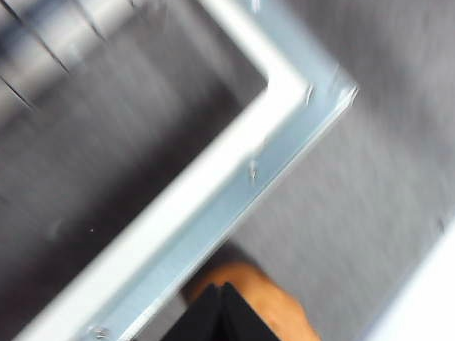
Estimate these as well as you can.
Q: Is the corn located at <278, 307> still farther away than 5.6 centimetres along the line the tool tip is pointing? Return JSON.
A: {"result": true}
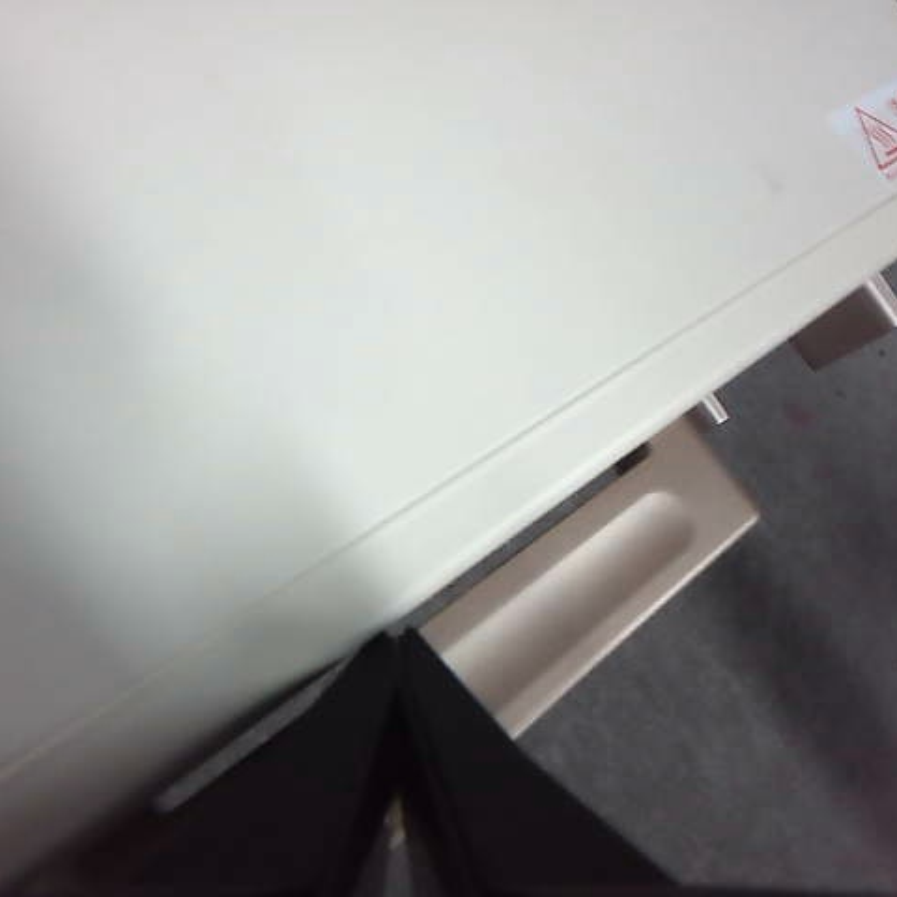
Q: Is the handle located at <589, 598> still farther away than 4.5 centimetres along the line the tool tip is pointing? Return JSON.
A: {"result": false}
